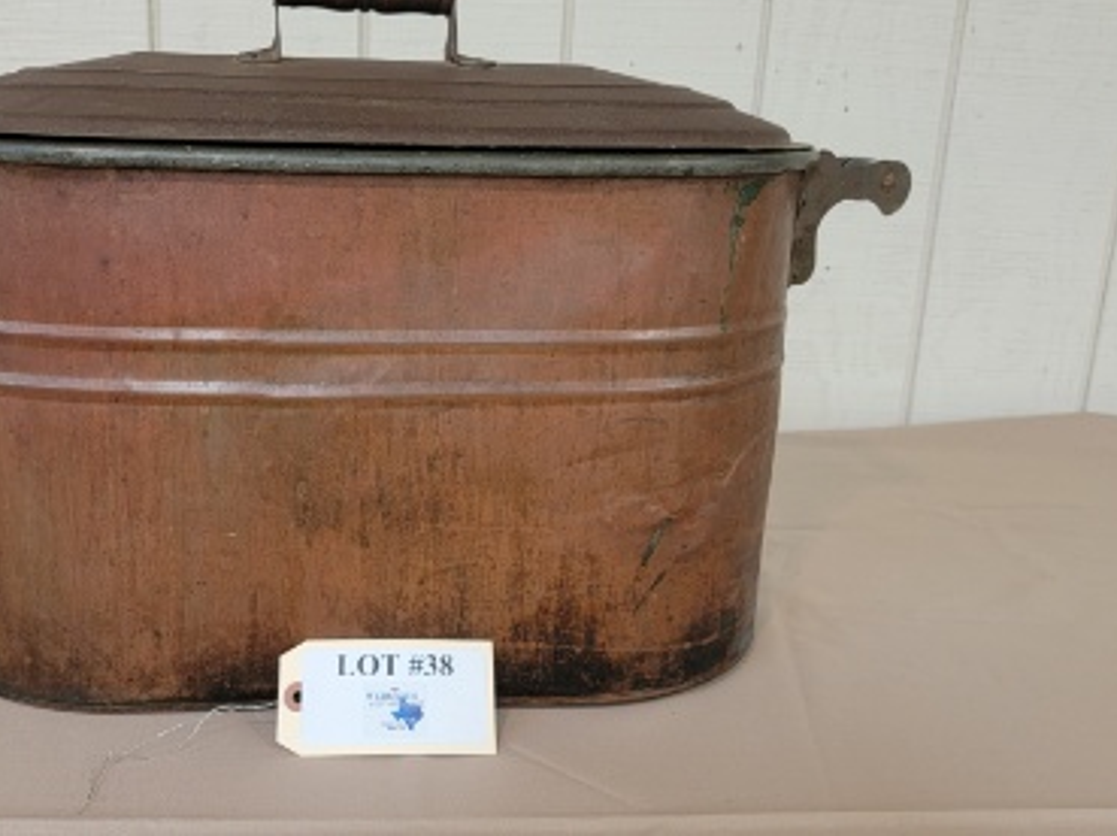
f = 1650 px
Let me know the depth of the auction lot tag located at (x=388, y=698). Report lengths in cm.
Approximately 96.7 centimetres

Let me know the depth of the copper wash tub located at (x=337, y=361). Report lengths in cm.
Approximately 94.5 centimetres

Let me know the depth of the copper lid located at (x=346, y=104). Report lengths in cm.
Approximately 91.6 centimetres

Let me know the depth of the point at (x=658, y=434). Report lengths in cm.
Approximately 98.2 centimetres

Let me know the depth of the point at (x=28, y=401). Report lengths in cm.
Approximately 95.1 centimetres

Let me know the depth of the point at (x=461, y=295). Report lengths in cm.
Approximately 94.3 centimetres

